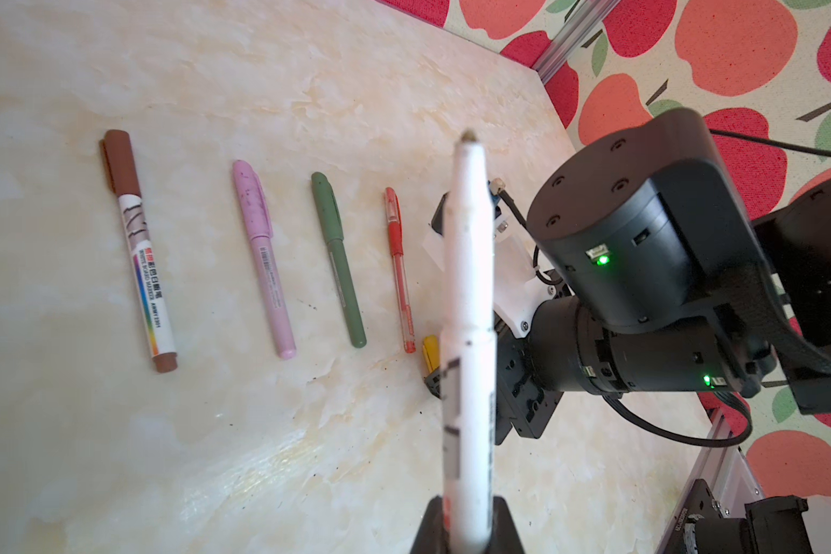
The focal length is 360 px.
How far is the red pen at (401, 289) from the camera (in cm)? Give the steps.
True span ≈ 15.1 cm
Edges: (390, 187), (409, 353)
Span in the image = √((409 − 390)² + (353 − 187)²) = 167 px
Depth = focal length × true span ÷ span in the image = 360 × 15.1 ÷ 167 = 32.6 cm
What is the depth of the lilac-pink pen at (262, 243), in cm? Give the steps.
True span ≈ 13.8 cm
Edges: (241, 160), (291, 358)
Span in the image = √((291 − 241)² + (358 − 160)²) = 204 px
Depth = focal length × true span ÷ span in the image = 360 × 13.8 ÷ 204 = 24.4 cm
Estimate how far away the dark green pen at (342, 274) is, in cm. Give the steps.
True span ≈ 13.9 cm
Edges: (318, 172), (360, 348)
Span in the image = √((360 − 318)² + (348 − 172)²) = 181 px
Depth = focal length × true span ÷ span in the image = 360 × 13.9 ÷ 181 = 27.6 cm
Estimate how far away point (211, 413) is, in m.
0.205
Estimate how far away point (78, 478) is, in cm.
16.5
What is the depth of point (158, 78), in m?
0.255
